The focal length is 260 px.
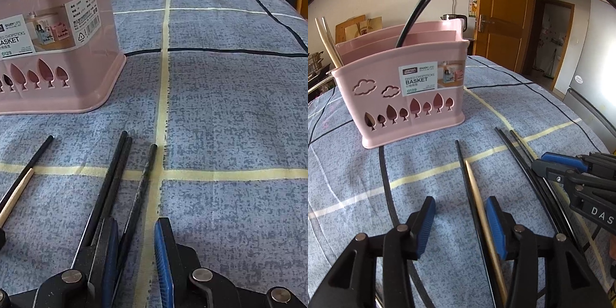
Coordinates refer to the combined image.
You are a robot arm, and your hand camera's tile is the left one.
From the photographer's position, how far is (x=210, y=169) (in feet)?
0.486

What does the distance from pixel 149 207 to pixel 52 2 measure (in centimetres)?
13.8

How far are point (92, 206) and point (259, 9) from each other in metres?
0.392

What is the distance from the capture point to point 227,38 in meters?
0.261

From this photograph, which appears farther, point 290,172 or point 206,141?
point 206,141

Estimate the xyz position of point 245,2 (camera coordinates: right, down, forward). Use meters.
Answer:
(0.163, -0.260, 0.368)

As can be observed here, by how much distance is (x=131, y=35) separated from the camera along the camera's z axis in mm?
287

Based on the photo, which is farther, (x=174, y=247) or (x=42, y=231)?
(x=42, y=231)

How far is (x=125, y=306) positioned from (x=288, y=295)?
72mm

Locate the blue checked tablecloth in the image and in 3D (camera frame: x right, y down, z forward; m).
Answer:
[261, 99], at (0.084, -0.043, 0.186)

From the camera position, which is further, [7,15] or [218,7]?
[218,7]

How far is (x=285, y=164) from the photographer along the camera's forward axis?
143mm

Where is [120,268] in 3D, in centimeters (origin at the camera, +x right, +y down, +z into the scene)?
(-1.6, 5.5, 11.5)

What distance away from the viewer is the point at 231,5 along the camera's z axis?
1.175 ft

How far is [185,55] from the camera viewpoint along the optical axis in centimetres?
24.0

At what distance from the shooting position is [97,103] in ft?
0.655

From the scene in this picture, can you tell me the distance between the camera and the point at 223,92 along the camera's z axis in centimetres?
19.3

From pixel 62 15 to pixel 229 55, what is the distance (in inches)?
6.39
